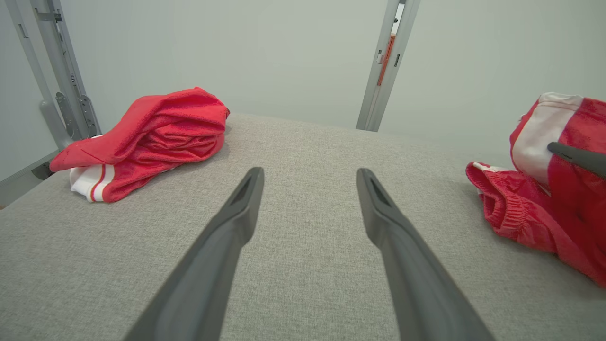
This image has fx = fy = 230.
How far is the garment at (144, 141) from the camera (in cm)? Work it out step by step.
Physical size ≈ 19.0 cm
Endpoints: (70, 176), (223, 105)
Size in the image = √((223 - 70)² + (176 - 105)²) = 169 px
Depth = focal length × physical size / size in the image = 230 × 19.0 / 169 = 25.9 cm
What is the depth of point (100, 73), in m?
0.756
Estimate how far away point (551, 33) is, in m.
0.602
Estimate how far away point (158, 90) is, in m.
0.778
